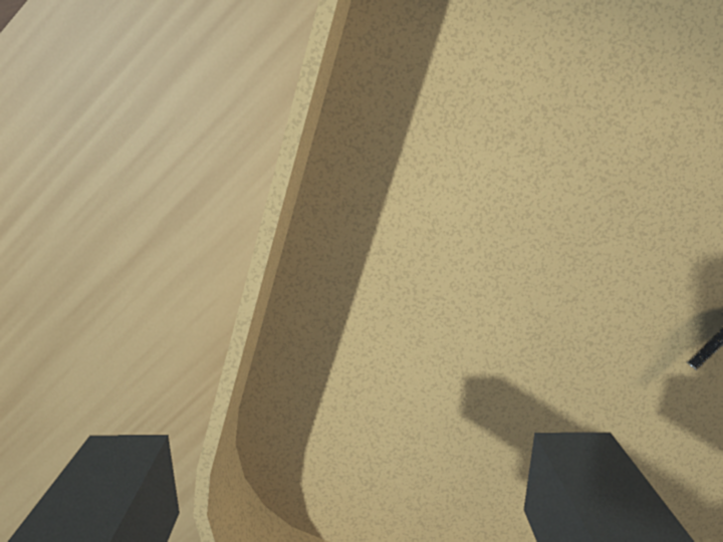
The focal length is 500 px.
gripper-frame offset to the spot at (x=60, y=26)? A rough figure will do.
That's 98 mm to the left, 80 mm up and 122 mm forward.
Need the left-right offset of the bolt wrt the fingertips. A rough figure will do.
135 mm to the right.
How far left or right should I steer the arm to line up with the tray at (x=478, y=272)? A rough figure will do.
Looks like 48 mm to the right.
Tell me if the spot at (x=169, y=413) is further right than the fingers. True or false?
false
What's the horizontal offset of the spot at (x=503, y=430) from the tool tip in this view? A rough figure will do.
Maybe 62 mm to the right.
